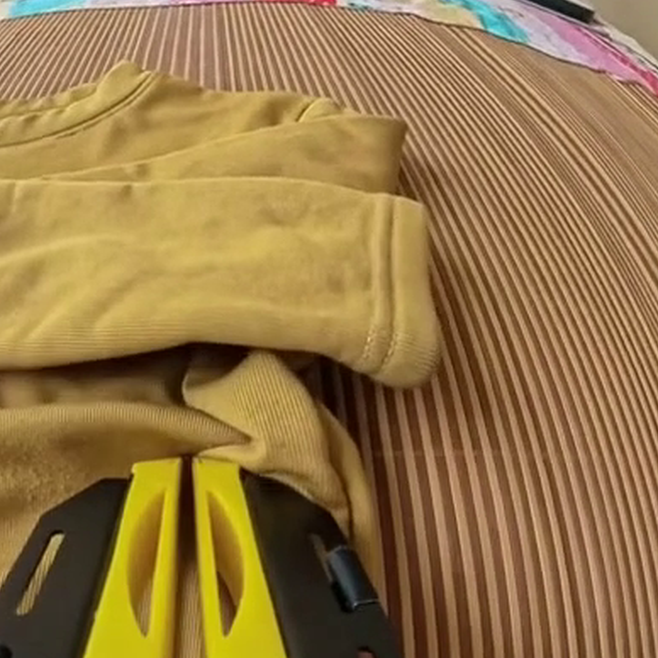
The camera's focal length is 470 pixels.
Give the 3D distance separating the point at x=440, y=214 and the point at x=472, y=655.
Estimated: 23.5 cm.
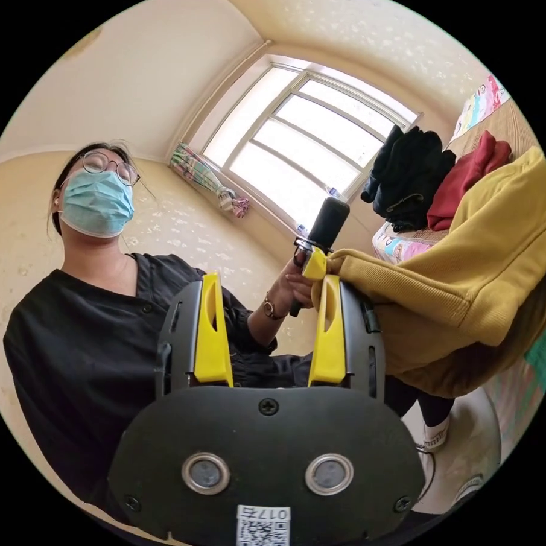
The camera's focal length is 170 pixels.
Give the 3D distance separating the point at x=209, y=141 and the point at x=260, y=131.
Estimated: 88.8 cm.
